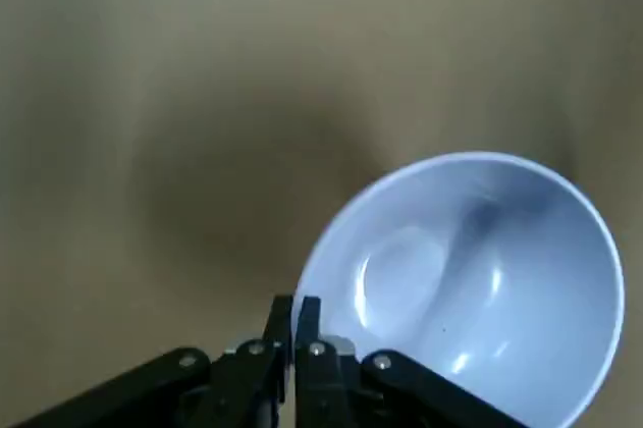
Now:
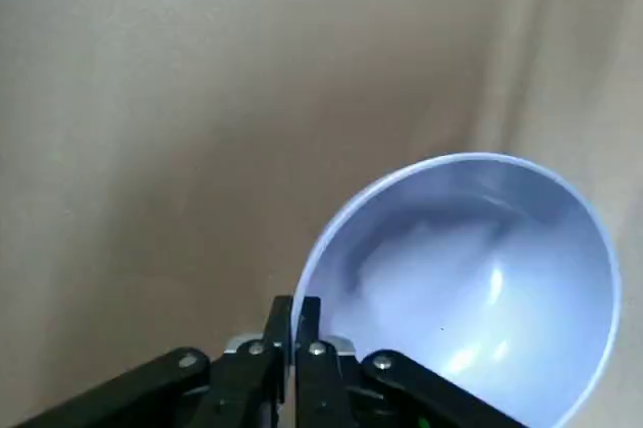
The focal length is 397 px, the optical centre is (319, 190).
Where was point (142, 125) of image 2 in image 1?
[231, 145]
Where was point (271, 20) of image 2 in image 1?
[330, 60]
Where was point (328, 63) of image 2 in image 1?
[373, 92]
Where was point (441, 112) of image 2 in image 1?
[458, 127]
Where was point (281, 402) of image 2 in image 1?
on the gripper
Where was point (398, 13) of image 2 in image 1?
[425, 51]
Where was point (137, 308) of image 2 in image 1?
[227, 290]
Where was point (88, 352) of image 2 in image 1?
[189, 326]
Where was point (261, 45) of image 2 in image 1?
[322, 80]
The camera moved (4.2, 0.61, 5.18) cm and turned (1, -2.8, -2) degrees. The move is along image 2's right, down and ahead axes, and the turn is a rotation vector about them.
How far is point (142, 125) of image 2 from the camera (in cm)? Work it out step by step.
In image 1: (231, 145)
Lens distortion: small
Corrected for the turn = (231, 145) rotated by (-1, 2.8, 2) degrees = (253, 150)
Disparity in x = 253 - 142 = 111 px
Pixels from centre = 253 - 319 = -66 px
Depth = (focal length · move right - pixels from centre · move ahead) / disparity = (397 · 4.2 - (-66) · 5.18) / 111 = (1667.4 - (-341.88)) / 111 = 2009.28 / 111 = 18.1 cm
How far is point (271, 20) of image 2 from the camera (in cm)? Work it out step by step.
In image 1: (330, 60)
Lens distortion: small
Corrected for the turn = (330, 60) rotated by (-1, 2.8, 2) degrees = (354, 68)
Disparity in x = 354 - 271 = 83 px
Pixels from centre = 354 - 319 = 35 px
Depth = (focal length · move right - pixels from centre · move ahead) / disparity = (397 · 4.2 - 35 · 5.18) / 83 = (1667.4 - 181.3) / 83 = 1486.1 / 83 = 17.9 cm
